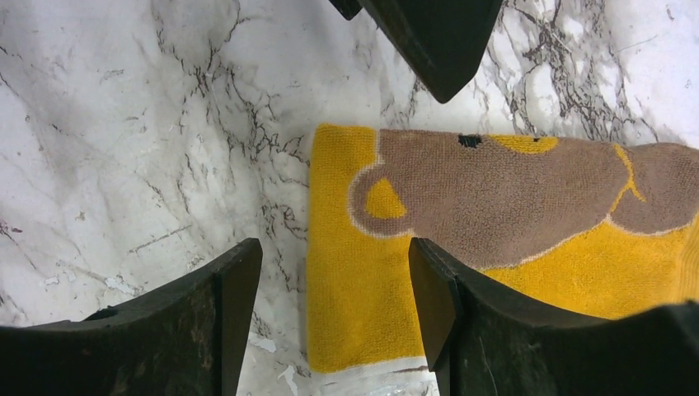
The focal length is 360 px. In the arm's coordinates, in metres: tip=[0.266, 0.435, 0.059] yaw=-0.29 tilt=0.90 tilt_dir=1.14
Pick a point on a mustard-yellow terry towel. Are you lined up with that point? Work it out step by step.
Mustard-yellow terry towel: at (561, 214)
Spot straight below the gripper: (328, 239)
Gap right in the picture ≈ 0.123 m
Gap up in the picture ≈ 0.011 m
Picture right, in the arm's axes = (cos(yaw), sin(yaw)) = (cos(-0.29), sin(-0.29)) = (0.958, -0.286)
Picture up, in the arm's axes = (-sin(yaw), cos(yaw)) = (0.286, 0.958)
Move = gap right * picture right + gap up * picture up = 0.123 * (0.958, -0.286) + 0.011 * (0.286, 0.958) = (0.121, -0.025) m
Goal = tip + move = (0.266, 0.435) + (0.121, -0.025) = (0.387, 0.410) m
Distance to move = sqrt(0.121^2 + (-0.025)^2) = 0.124 m
Lined up (within 0.02 m)? 0.124 >= 0.02, so no
